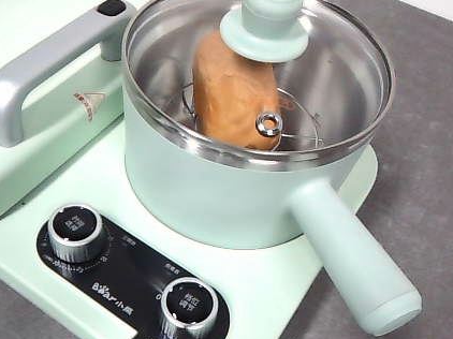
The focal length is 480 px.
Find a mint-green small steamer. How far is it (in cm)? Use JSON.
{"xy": [224, 194], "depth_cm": 27.2}
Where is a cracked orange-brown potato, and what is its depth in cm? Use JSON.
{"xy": [234, 87], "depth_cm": 28.6}
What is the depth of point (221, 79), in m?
0.290
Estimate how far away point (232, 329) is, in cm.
28.5
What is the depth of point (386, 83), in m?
0.282
